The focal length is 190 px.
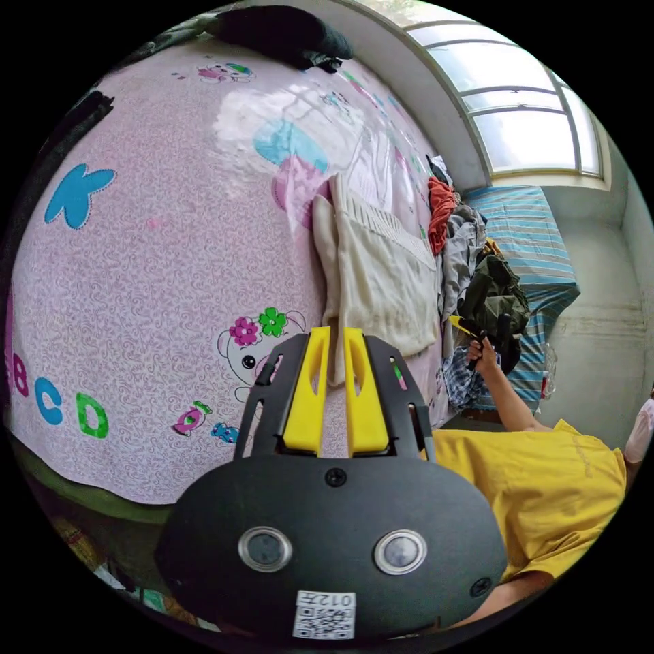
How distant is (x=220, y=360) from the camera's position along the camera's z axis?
17.1 centimetres

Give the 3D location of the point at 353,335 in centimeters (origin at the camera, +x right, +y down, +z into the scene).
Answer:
(1.4, 0.1, 11.7)

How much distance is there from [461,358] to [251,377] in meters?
0.938

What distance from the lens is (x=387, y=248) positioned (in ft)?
0.981

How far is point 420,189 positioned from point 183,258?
87.6 centimetres

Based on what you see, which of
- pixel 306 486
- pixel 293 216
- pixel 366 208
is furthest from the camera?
pixel 366 208

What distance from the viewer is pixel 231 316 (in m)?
0.178

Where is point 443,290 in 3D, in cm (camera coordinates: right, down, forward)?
(43.3, -16.2, 64.5)

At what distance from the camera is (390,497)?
0.041 m

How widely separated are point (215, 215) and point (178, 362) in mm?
151

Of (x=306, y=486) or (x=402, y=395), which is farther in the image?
(x=402, y=395)

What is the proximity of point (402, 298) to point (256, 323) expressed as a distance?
0.258 metres

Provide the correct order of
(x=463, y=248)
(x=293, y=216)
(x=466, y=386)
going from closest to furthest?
1. (x=293, y=216)
2. (x=463, y=248)
3. (x=466, y=386)

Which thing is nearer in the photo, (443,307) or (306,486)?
(306,486)

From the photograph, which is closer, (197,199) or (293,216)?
(197,199)

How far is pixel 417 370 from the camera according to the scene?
19.41 inches

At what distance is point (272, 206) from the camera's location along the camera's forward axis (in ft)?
0.659

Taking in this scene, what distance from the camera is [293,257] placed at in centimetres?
22.5

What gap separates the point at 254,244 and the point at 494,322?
99.3 cm

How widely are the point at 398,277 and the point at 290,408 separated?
0.309 metres

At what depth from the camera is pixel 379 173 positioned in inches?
14.83

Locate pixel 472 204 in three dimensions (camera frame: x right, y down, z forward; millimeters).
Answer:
(1525, -1379, 1423)

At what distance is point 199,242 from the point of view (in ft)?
0.490
